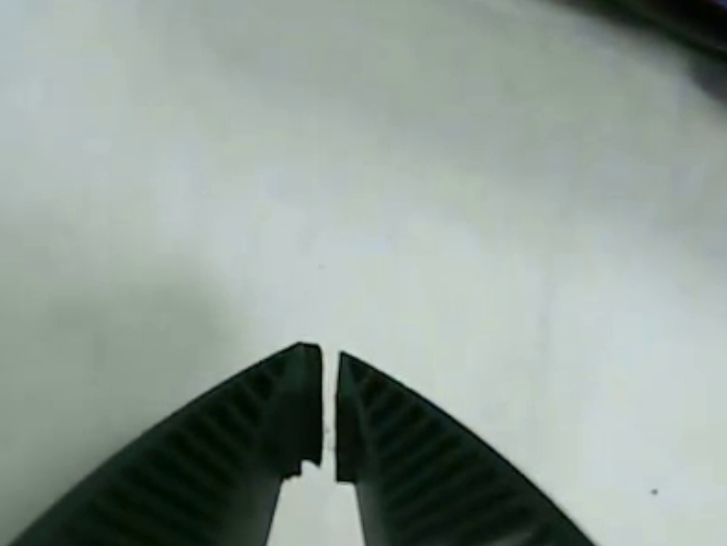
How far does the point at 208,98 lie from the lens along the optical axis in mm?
152

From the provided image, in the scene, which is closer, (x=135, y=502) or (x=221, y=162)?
(x=135, y=502)

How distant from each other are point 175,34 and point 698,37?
100 millimetres

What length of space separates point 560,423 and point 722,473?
3.6cm

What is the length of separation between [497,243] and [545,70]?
0.127ft

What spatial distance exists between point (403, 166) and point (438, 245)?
0.055 feet

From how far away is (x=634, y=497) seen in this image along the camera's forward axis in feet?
0.530

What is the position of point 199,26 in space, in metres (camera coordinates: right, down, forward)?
(-0.030, -0.046, 0.154)

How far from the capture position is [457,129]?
16.4 centimetres

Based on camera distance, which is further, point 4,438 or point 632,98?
point 632,98

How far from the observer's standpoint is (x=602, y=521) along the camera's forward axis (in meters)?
0.159

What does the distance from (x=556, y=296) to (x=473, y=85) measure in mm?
45

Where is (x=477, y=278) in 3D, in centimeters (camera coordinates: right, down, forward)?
(2.2, 0.1, 16.0)

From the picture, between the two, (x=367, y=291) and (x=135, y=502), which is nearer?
(x=135, y=502)

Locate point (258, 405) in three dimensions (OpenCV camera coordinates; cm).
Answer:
(-1.5, 1.8, 11.6)

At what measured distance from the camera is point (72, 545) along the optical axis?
89mm

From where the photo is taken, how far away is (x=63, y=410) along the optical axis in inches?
5.45

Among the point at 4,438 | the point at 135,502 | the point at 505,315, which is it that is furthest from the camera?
the point at 505,315

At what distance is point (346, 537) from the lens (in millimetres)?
147

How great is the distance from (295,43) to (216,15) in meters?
0.015

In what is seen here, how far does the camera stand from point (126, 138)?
5.80 inches

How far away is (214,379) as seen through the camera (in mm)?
145

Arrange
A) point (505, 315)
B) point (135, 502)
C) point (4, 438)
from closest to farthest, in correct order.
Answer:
point (135, 502), point (4, 438), point (505, 315)
